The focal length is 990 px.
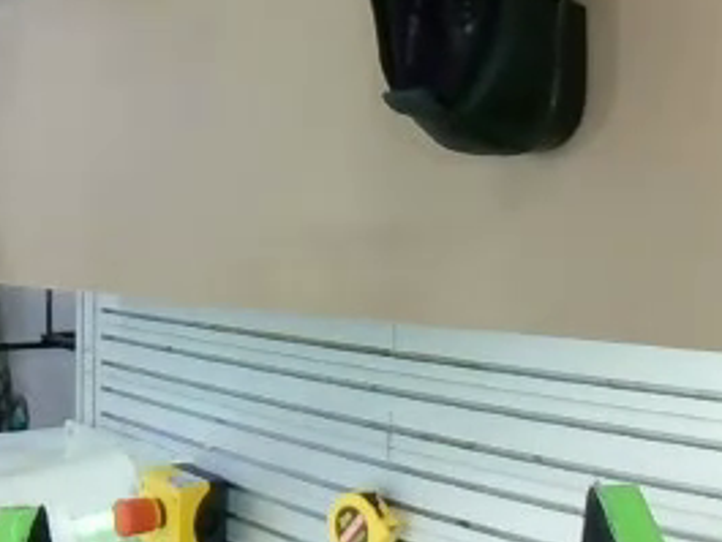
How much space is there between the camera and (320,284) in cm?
63.2

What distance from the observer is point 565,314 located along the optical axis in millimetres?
498

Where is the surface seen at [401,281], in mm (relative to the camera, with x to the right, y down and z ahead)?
(24, 6, 582)

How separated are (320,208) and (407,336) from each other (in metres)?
0.17

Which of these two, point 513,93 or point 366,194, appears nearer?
point 513,93

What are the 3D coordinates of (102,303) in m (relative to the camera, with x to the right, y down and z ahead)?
(-0.293, 0.038, 1.101)

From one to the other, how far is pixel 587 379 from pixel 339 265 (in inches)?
7.17

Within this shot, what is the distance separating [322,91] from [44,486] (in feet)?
1.85

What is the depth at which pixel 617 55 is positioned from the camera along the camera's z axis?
0.47 m

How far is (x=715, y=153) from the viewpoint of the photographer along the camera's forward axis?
17.11 inches

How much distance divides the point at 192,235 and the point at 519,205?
0.979ft

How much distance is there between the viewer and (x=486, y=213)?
53.4 cm

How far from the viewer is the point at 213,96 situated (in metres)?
0.71

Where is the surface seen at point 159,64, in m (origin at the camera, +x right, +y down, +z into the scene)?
(-0.159, -0.164, 0.762)

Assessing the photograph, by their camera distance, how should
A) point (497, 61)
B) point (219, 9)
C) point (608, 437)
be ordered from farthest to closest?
point (219, 9) > point (608, 437) > point (497, 61)

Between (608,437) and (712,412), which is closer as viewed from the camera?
(712,412)

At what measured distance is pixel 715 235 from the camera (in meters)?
0.44

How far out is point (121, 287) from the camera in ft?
2.64

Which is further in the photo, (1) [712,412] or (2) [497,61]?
(1) [712,412]

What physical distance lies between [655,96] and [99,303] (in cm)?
79.6

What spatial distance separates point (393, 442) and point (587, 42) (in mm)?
397

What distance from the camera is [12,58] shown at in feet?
3.16

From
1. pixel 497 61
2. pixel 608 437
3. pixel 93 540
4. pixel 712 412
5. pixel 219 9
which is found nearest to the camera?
pixel 497 61
